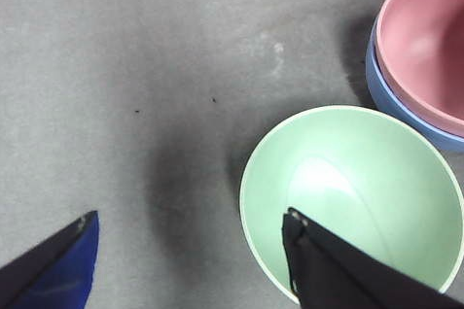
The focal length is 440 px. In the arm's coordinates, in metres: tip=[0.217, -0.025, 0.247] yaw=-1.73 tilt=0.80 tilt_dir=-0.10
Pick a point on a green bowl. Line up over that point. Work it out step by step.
Green bowl: at (355, 202)
Going straight down, the gripper lands at: (213, 300)
Gap right in the picture ≈ 0.119 m
Gap up in the picture ≈ 0.073 m
Picture right, in the arm's axes = (cos(yaw), sin(yaw)) = (cos(-1.73), sin(-1.73)) = (-0.159, -0.987)
Picture up, in the arm's axes = (-sin(yaw), cos(yaw)) = (0.987, -0.159)
Move = gap right × picture right + gap up × picture up = 0.119 × (-0.159, -0.987) + 0.073 × (0.987, -0.159) = (0.053, -0.129) m
New position = tip + move = (0.217, -0.025) + (0.053, -0.129) = (0.270, -0.154) m
Length of the move = √(0.053² + (-0.129)²) = 0.139 m
Lined up already (within 0.02 m)? 0.139 ≥ 0.02, so no
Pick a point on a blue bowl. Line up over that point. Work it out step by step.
Blue bowl: at (389, 100)
Going straight down, the gripper lands at: (213, 300)
Gap right in the picture ≈ 0.142 m
Gap up in the picture ≈ 0.138 m
Picture right, in the arm's axes = (cos(yaw), sin(yaw)) = (cos(-1.73), sin(-1.73)) = (-0.159, -0.987)
Picture up, in the arm's axes = (-sin(yaw), cos(yaw)) = (0.987, -0.159)
Move = gap right × picture right + gap up × picture up = 0.142 × (-0.159, -0.987) + 0.138 × (0.987, -0.159) = (0.114, -0.162) m
New position = tip + move = (0.217, -0.025) + (0.114, -0.162) = (0.331, -0.187) m
Length of the move = √(0.114² + (-0.162)²) = 0.198 m
Lined up already (within 0.02 m)? 0.198 ≥ 0.02, so no
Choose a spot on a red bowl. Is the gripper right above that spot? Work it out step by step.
Red bowl: at (443, 47)
Going straight down, the gripper lands at: (213, 300)
Gap right in the picture ≈ 0.217 m
Gap up in the picture ≈ 0.214 m
Picture right, in the arm's axes = (cos(yaw), sin(yaw)) = (cos(-1.73), sin(-1.73)) = (-0.159, -0.987)
Picture up, in the arm's axes = (-sin(yaw), cos(yaw)) = (0.987, -0.159)
Move = gap right × picture right + gap up × picture up = 0.217 × (-0.159, -0.987) + 0.214 × (0.987, -0.159) = (0.177, -0.248) m
New position = tip + move = (0.217, -0.025) + (0.177, -0.248) = (0.394, -0.273) m
Length of the move = √(0.177² + (-0.248)²) = 0.305 m
Lined up (within 0.02 m)? 0.305 ≥ 0.02, so no
